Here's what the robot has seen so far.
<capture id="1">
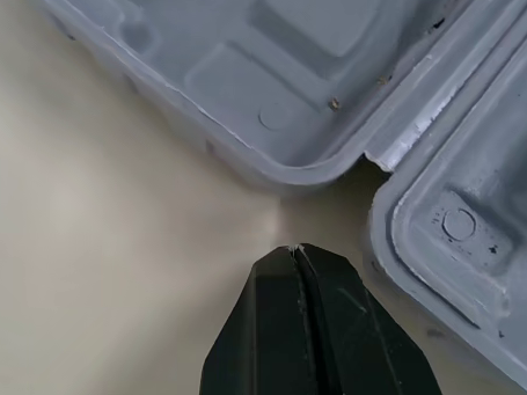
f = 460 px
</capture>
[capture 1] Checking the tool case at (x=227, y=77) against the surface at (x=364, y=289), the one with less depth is the surface at (x=364, y=289).
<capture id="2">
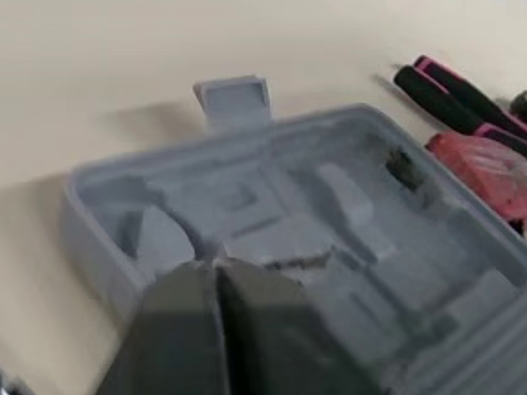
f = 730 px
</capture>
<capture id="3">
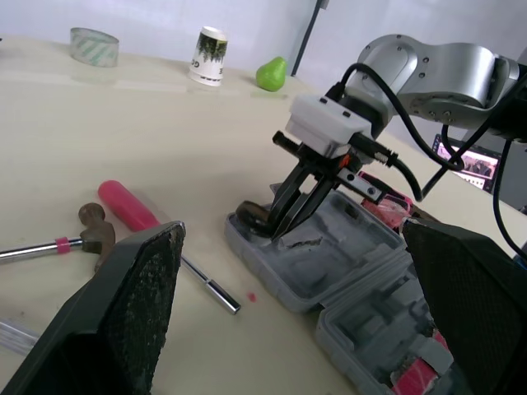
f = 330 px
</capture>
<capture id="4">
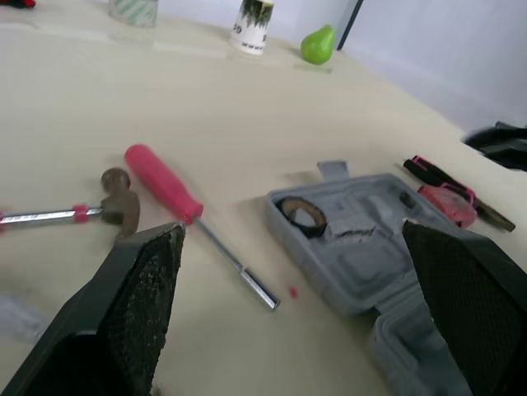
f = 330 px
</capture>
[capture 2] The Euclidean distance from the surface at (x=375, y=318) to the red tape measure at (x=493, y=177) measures 15 centimeters.
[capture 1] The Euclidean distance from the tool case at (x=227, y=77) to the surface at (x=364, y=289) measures 7 centimeters.
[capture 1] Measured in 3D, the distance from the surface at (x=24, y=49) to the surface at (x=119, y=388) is 9 centimeters.
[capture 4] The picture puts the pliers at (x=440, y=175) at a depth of 43 centimeters.
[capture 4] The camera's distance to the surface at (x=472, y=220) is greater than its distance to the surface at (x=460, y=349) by 29 centimeters.
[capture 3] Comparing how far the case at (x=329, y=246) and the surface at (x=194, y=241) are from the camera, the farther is the case at (x=329, y=246).
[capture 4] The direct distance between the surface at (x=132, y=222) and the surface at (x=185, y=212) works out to 4 centimeters.
